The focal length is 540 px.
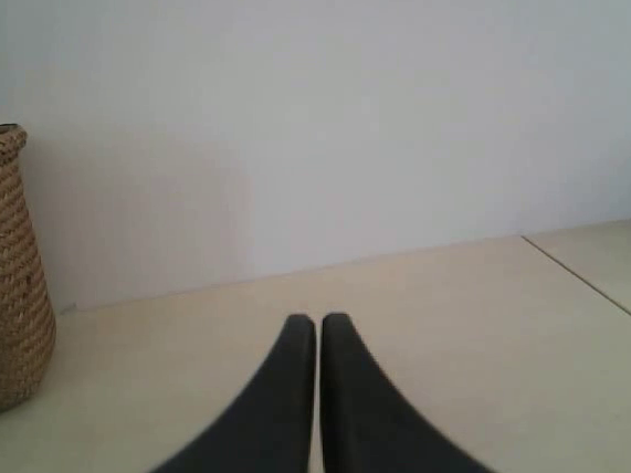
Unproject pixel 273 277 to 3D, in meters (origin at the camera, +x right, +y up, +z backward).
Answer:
(-0.053, -0.052, -0.692)

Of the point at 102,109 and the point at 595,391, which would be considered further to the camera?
the point at 102,109

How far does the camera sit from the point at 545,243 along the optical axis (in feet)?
2.269

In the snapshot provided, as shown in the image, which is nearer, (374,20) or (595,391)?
(595,391)

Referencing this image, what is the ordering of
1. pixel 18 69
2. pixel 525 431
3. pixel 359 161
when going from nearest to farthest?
pixel 525 431 → pixel 18 69 → pixel 359 161

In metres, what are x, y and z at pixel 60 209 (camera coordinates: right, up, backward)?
(-0.284, 0.031, -0.615)

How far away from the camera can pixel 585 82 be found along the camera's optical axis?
640mm

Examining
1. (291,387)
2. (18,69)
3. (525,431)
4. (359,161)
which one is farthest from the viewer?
(359,161)

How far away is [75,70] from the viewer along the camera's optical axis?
553mm

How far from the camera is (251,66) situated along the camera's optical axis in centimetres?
57.6

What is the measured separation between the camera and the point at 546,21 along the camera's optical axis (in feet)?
1.972

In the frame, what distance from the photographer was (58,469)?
0.431 metres

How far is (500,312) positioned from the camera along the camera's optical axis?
21.96 inches

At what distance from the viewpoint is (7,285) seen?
482 millimetres

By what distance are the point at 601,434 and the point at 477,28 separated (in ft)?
1.383

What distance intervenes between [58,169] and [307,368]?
583mm

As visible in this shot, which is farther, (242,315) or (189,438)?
(242,315)

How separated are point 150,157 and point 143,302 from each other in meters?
0.182

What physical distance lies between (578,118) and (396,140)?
230mm

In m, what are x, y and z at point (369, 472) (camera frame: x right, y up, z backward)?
(0.006, -0.027, -0.064)

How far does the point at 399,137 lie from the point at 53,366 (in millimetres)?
444

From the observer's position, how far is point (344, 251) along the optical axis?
694mm

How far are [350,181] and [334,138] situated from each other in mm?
58
